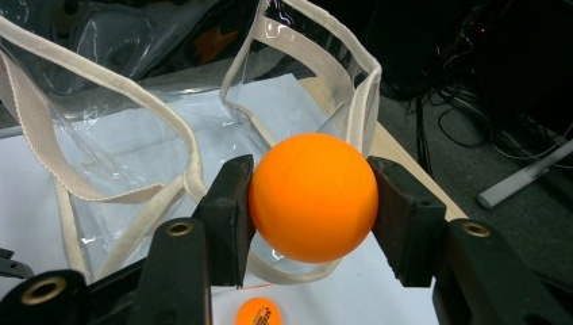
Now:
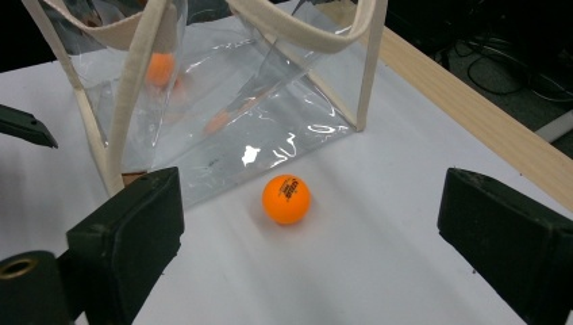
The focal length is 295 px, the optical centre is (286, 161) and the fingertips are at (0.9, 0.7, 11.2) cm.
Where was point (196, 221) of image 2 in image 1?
out of view
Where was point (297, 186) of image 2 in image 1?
[270, 316]
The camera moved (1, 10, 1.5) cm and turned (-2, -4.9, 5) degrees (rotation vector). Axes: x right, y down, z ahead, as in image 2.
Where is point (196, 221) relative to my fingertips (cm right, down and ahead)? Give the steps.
Match in image 1: out of view, so can't triangulate
Depth ≈ 25.0 cm
Right of the camera = (x − centre x) × depth ÷ focal length = (196 − 286) × 25.0 ÷ 295 = -7.6 cm
Down from the camera = (y − centre y) × depth ÷ focal length = (221 − 161) × 25.0 ÷ 295 = 5.1 cm
Offset = (right, down, depth) − fingertips = (-7.6, 5.1, 25.0) − (0.9, 0.7, 11.2) = (-8.5, 4.4, 13.8) cm
Is that point where the fingertips would close? no
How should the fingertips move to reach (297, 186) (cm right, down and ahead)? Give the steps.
Match in image 1: (270, 316)
Lens distortion: small
With the camera's turn undone = (270, 316) rotated by (2, 4.9, -5) degrees = (308, 303)
Disparity in y = 303 − 186 = 117 px
Pixels from centre = 303 − 161 = 142 px
Depth = (focal length × move down − pixels from centre × move ahead) ÷ disparity = (295 × 10 − 142 × 1.5) ÷ 117 = (2950 − 213) ÷ 117 = 2737 ÷ 117 = 23.4 cm
Right of the camera = (x − centre x) × depth ÷ focal length = (297 − 286) × 23.4 ÷ 295 = 0.9 cm
Down from the camera = (y − centre y) × depth ÷ focal length = (186 − 161) × 23.4 ÷ 295 = 2.0 cm
Offset = (right, down, depth) − fingertips = (0.9, 2.0, 23.4) − (0.9, 0.7, 11.2) = (0.0, 1.3, 12.2) cm
Is that point where the fingertips would close? no
